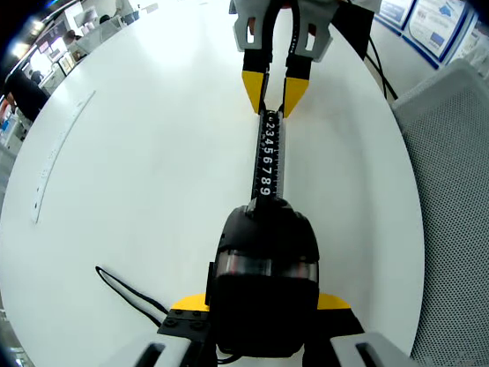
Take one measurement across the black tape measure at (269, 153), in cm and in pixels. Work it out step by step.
Physical span ≈ 2.4 cm
Endpoints: (256, 153), (283, 154)
Apparent span = √((283 − 256)² + (154 − 153)²) = 27 px
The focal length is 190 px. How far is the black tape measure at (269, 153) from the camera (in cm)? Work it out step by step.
Depth = focal length × physical span ÷ apparent span = 190 × 2.4 ÷ 27 = 16.9 cm
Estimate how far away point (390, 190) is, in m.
0.172
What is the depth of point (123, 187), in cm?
14.8
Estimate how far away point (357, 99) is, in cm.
21.5
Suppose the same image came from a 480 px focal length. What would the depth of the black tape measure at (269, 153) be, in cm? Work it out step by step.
Depth = focal length × physical span ÷ apparent span = 480 × 2.4 ÷ 27 = 42.7 cm
